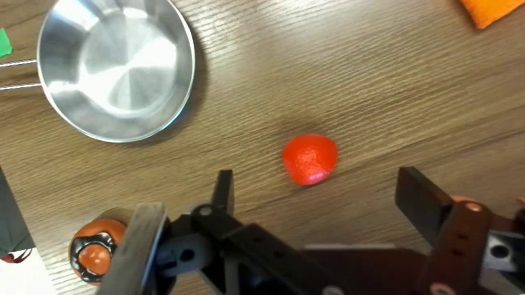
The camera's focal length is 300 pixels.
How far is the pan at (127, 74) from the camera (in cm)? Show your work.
Physical span ≈ 13.9 cm
Edges: (37, 71), (194, 71)
Apparent span = 194 - 37 = 157 px
Depth = focal length * physical span / apparent span = 300 * 13.9 / 157 = 26.6 cm
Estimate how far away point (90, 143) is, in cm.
29.7
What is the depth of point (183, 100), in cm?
26.7
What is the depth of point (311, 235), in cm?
29.2
